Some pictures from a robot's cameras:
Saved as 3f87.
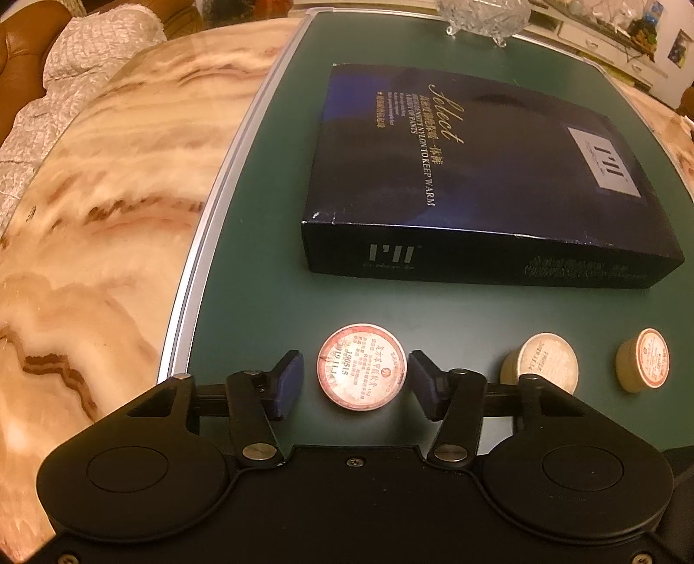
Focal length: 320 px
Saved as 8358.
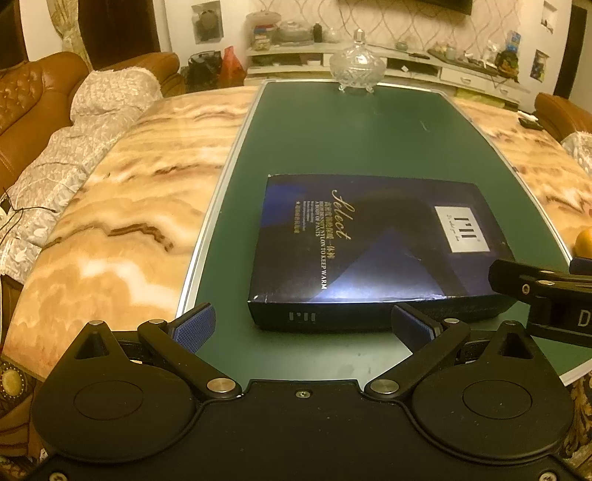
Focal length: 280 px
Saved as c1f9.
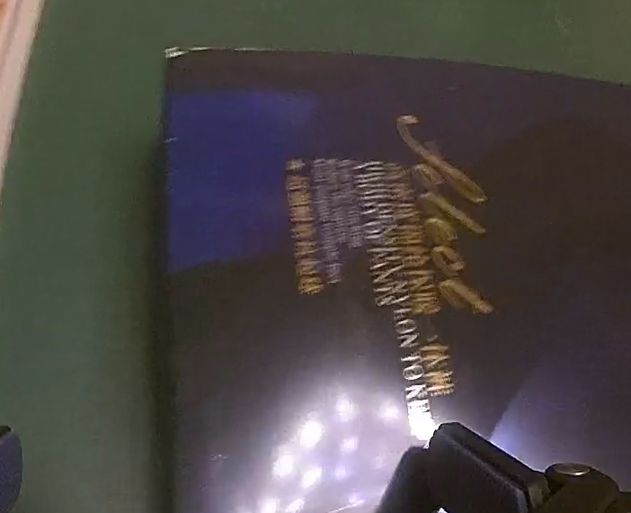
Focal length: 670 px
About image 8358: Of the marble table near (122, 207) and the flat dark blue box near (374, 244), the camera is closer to the flat dark blue box.
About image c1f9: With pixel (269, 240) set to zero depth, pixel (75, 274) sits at 4cm.
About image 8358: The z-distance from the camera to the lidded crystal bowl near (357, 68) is 59cm.
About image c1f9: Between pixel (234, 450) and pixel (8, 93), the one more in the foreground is pixel (234, 450).
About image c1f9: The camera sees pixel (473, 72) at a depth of 23cm.
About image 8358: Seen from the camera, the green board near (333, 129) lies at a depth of 51cm.
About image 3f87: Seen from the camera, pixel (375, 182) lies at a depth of 15cm.
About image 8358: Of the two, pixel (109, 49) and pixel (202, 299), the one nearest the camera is pixel (202, 299).
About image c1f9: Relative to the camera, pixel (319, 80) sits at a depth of 21cm.
